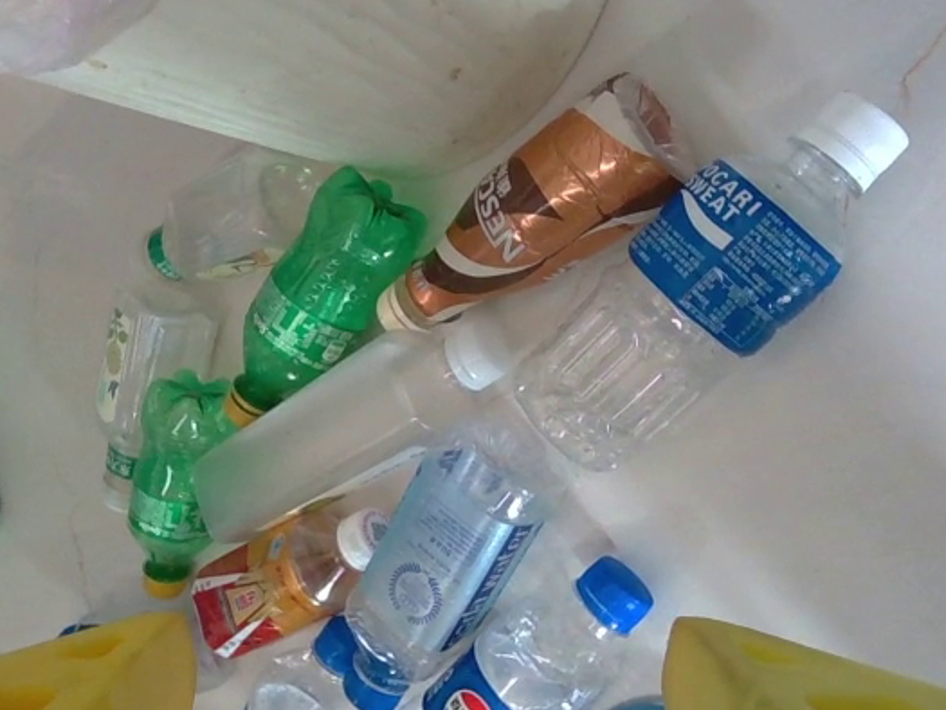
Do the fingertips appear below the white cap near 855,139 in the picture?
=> Yes.
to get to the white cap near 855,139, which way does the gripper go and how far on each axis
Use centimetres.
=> About 14.2 cm right, 4.4 cm up and 18.0 cm forward.
